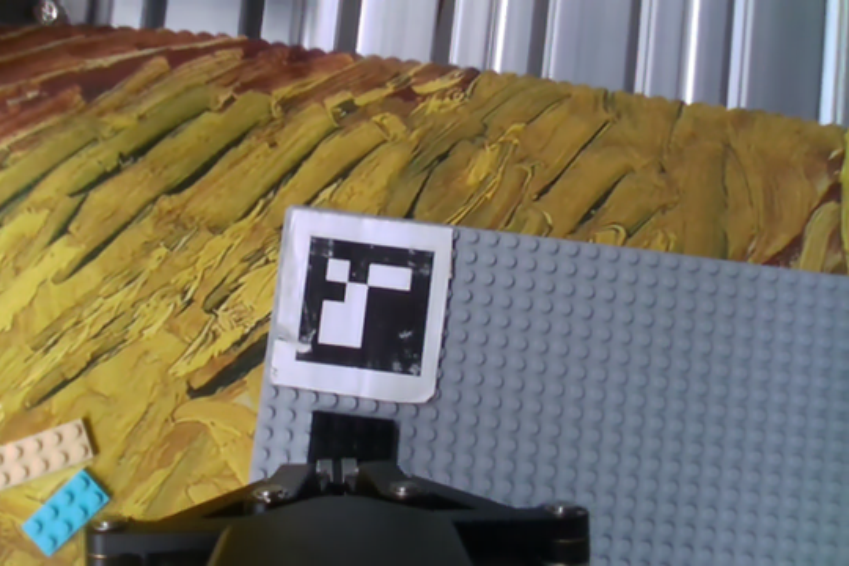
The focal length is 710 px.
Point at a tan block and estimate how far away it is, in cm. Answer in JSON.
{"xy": [29, 458], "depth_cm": 27.7}
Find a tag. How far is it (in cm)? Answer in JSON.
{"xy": [362, 307], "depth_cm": 28.1}
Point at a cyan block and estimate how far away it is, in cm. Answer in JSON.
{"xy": [63, 511], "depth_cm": 27.5}
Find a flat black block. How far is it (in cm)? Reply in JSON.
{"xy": [354, 428], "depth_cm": 27.7}
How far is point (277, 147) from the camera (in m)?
0.288
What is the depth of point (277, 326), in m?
0.281
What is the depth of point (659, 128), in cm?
28.9
